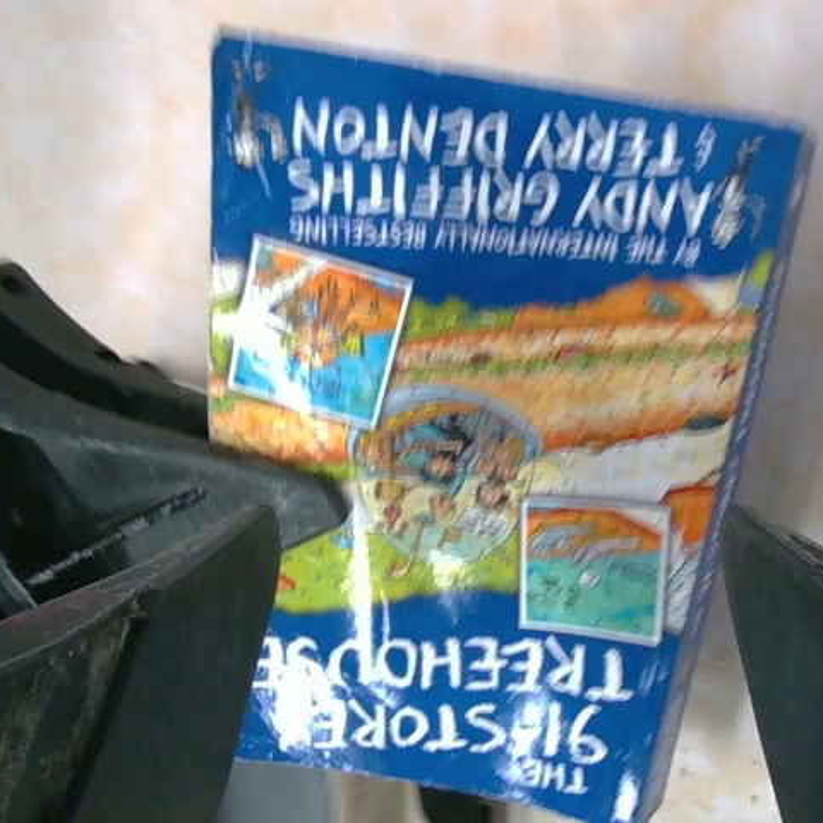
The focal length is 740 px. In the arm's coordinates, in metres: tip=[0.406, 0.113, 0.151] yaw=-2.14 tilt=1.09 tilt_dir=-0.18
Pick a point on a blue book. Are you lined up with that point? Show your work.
Blue book: pixel (480, 463)
Spot straight below the gripper: (604, 512)
Error right in the picture ≈ -0.025 m
Error up in the picture ≈ 0.013 m
Picture right, in the arm's axes = (cos(yaw), sin(yaw)) = (cos(-2.14), sin(-2.14)) = (-0.539, -0.842)
Picture up, in the arm's axes = (-sin(yaw), cos(yaw)) = (0.842, -0.539)
Move = error right × picture right + error up × picture up = -0.025 × (-0.539, -0.842) + 0.013 × (0.842, -0.539) = (0.024, 0.014) m
Target = tip + move = (0.406, 0.113) + (0.024, 0.014) = (0.430, 0.127) m
Distance to move = √(0.024² + 0.014²) = 0.028 m
Lined up (within 0.02 m)? 0.028 ≥ 0.02, so no
